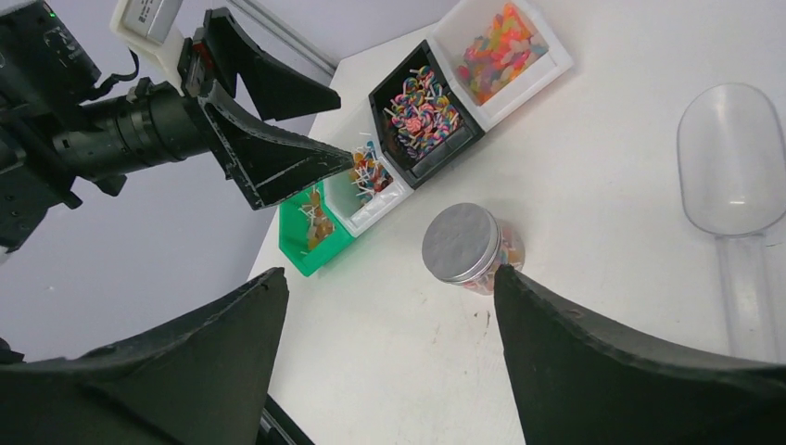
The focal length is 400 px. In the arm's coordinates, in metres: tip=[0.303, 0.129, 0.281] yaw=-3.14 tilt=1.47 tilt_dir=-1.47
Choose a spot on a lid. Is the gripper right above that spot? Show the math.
Lid: pixel (462, 234)
Going straight down, the gripper lands at: (626, 376)
Error right in the image: about -0.092 m
Error up in the image: about 0.138 m
Image right, in the arm's axes = (cos(yaw), sin(yaw)) = (cos(-3.14), sin(-3.14)) = (-1.000, -0.002)
Image up, in the arm's axes = (-sin(yaw), cos(yaw)) = (0.002, -1.000)
Move = error right * image right + error up * image up = -0.092 * (-1.000, -0.002) + 0.138 * (0.002, -1.000) = (0.092, -0.138) m
New position = tip + move = (0.303, 0.129) + (0.092, -0.138) = (0.395, -0.009) m
Length of the move = sqrt(0.092^2 + (-0.138)^2) = 0.166 m
Lined up (within 0.02 m)? 0.166 >= 0.02, so no
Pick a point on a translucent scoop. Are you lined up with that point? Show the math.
Translucent scoop: pixel (729, 136)
Going straight down, the gripper lands at: (626, 376)
Error right in the image: about 0.125 m
Error up in the image: about 0.145 m
Image right, in the arm's axes = (cos(yaw), sin(yaw)) = (cos(-3.14), sin(-3.14)) = (-1.000, -0.002)
Image up, in the arm's axes = (-sin(yaw), cos(yaw)) = (0.002, -1.000)
Move = error right * image right + error up * image up = 0.125 * (-1.000, -0.002) + 0.145 * (0.002, -1.000) = (-0.125, -0.145) m
New position = tip + move = (0.303, 0.129) + (-0.125, -0.145) = (0.178, -0.016) m
Length of the move = sqrt((-0.125)^2 + (-0.145)^2) = 0.191 m
Lined up (within 0.02 m)? 0.191 >= 0.02, so no
